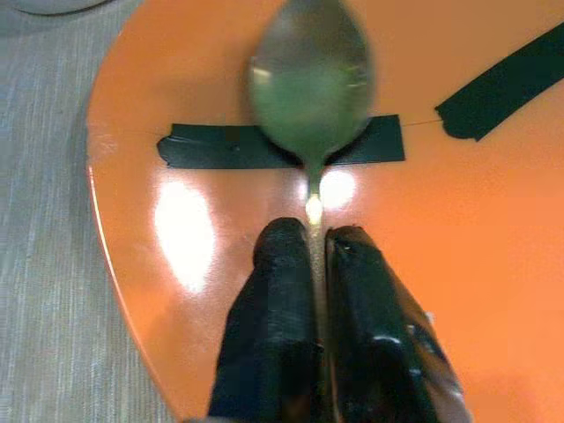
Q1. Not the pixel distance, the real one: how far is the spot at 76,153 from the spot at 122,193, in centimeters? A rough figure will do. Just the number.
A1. 5

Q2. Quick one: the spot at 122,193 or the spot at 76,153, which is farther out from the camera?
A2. spot at 76,153

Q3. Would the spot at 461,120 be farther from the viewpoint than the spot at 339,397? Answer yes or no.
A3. Yes.

